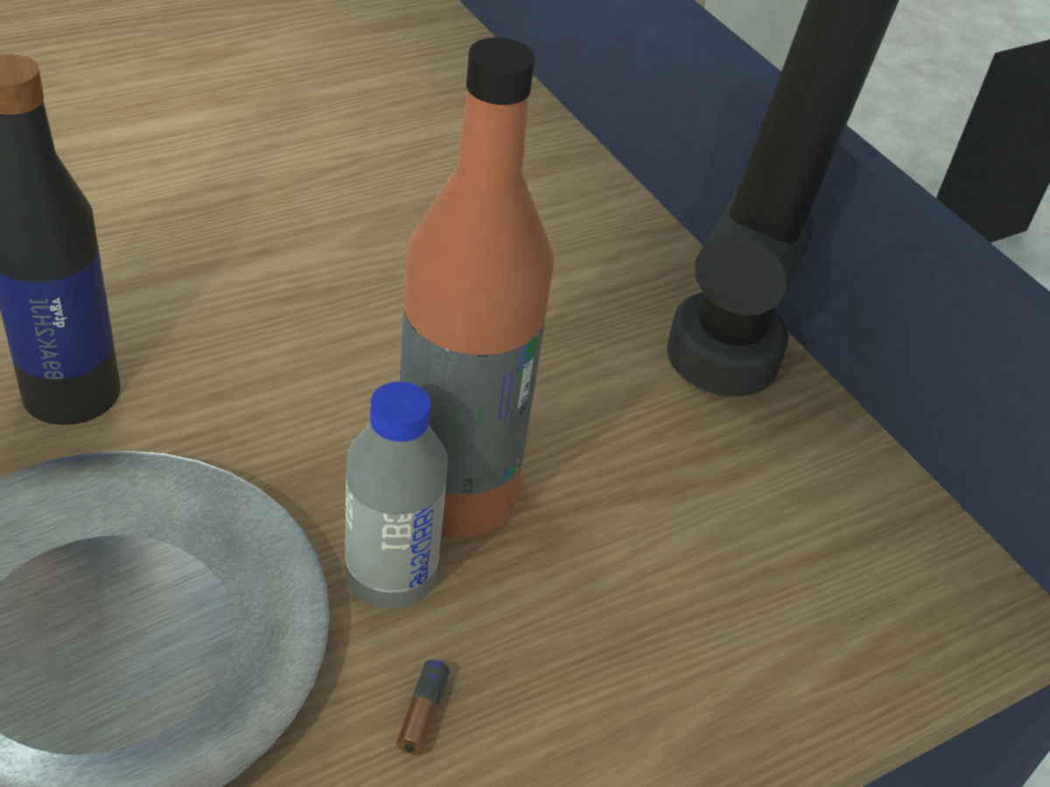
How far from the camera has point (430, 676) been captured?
0.68 meters

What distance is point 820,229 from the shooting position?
2.851 ft

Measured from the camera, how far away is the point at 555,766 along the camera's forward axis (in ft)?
2.18

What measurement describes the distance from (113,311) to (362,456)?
0.30m

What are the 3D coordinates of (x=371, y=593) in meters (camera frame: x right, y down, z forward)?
(-0.086, 0.112, 0.715)

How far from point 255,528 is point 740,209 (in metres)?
0.35

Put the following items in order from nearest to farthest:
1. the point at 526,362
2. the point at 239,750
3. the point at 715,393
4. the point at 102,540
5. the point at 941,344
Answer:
the point at 239,750, the point at 526,362, the point at 102,540, the point at 941,344, the point at 715,393

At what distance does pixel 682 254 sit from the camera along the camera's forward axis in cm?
98.4

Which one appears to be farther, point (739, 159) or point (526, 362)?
point (739, 159)

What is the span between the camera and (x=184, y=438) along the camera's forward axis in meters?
0.80

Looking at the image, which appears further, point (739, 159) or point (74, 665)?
point (739, 159)

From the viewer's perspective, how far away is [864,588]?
2.525 ft

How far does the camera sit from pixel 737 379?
860mm

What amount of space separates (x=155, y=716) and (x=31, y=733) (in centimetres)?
6.0

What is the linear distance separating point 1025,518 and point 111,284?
2.037 ft

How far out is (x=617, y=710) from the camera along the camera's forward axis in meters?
0.69

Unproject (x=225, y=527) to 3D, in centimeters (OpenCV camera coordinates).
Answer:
(-17.2, 7.7, 73.6)
